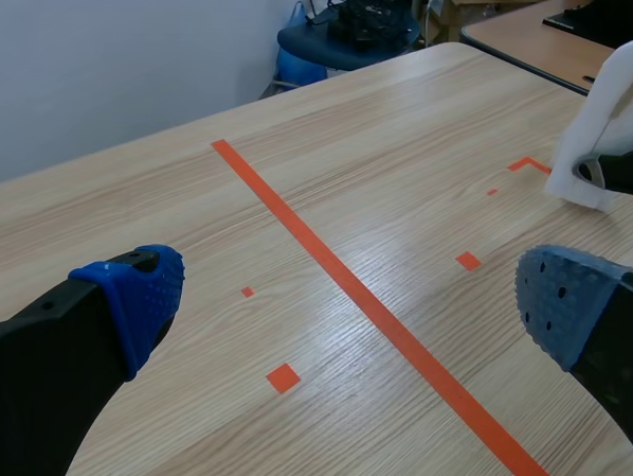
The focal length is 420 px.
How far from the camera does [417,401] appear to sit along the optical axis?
0.313m

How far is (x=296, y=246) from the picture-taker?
42.1 centimetres

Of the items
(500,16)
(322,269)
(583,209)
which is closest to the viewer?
(322,269)

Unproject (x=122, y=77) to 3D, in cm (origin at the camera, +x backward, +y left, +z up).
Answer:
(-108.0, 50.3, 41.4)

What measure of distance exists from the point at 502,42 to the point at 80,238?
31.17 inches

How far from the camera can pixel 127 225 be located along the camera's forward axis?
1.429 ft

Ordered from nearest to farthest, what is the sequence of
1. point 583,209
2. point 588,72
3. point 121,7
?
point 583,209 < point 588,72 < point 121,7

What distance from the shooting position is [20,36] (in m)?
0.812

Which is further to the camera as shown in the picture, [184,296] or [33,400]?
[184,296]

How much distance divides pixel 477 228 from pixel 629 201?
20.0 cm

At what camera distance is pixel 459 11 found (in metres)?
2.057

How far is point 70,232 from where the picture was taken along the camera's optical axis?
0.426 meters

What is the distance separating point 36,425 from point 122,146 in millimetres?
529

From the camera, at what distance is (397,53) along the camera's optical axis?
1500 millimetres

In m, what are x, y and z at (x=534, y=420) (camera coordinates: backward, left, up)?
(-0.305, -0.162, -0.136)

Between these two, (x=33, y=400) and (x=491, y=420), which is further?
(x=491, y=420)

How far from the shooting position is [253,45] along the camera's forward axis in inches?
64.80

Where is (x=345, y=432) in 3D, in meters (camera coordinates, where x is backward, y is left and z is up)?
(-0.296, -0.021, -0.140)

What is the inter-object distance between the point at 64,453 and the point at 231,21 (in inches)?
63.43

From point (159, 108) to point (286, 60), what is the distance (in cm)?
91.9

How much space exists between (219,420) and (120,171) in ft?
1.093

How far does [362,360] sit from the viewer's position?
335 millimetres
